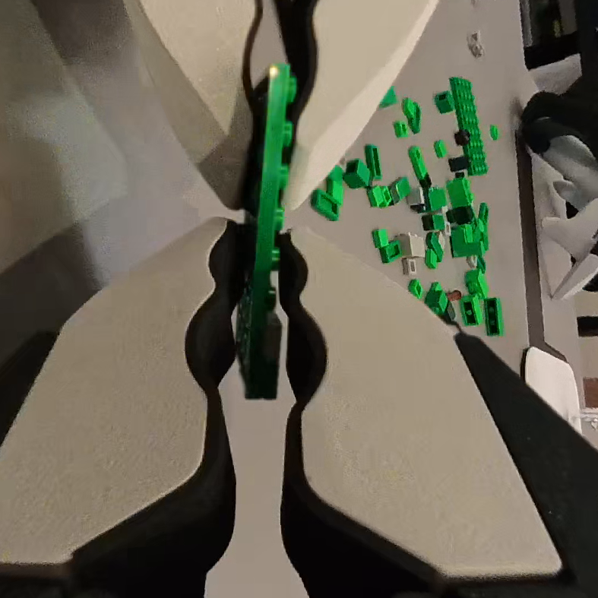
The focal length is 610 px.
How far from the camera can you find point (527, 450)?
79 millimetres

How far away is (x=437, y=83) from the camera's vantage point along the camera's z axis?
0.377 metres

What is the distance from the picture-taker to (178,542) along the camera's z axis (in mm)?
69

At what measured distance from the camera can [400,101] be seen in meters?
0.325

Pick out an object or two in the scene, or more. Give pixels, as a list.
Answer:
- grey tabletop [489, 37]

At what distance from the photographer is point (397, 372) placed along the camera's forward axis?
0.292 feet

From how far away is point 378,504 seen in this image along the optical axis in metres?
0.071
